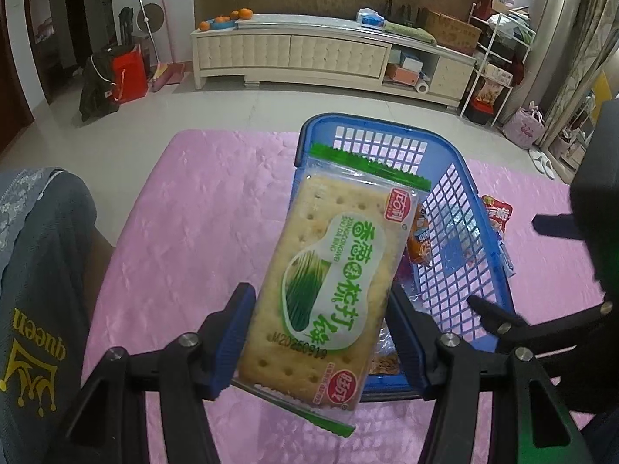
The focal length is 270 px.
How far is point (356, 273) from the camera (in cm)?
10.9
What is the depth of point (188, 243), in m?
0.295
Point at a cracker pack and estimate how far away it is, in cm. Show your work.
Position in the image: (319, 311)
Edges: (267, 269), (385, 306)
Span in pixels = sqrt((385 - 267)**2 + (306 - 269)**2) = 124 px
Actual span ~ 5.2 cm
Distance from the camera = focal length * actual span / span in pixels = 270 * 5.2 / 124 = 11.3 cm
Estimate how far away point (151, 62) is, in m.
1.324
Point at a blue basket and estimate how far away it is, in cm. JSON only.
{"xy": [466, 260], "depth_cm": 21.4}
